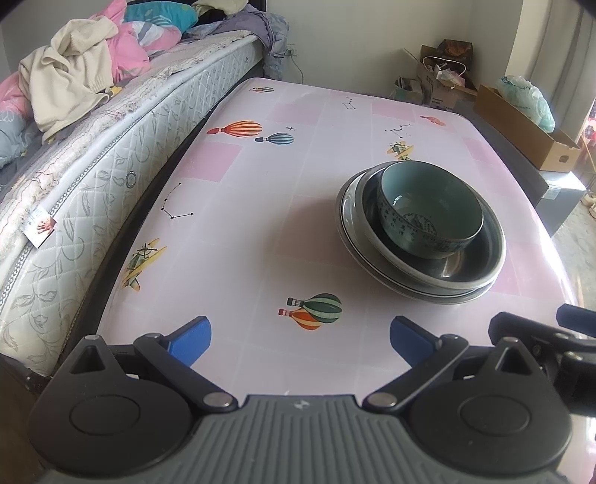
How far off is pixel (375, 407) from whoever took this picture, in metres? Around 0.057 metres.
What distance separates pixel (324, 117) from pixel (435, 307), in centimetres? The distance is about 41.1 centimetres.
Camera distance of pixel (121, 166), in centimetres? Its depth is about 54.2 centimetres.
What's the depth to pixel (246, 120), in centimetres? Around 46.9 centimetres.
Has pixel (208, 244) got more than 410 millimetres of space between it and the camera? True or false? false
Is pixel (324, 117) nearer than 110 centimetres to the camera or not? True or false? true
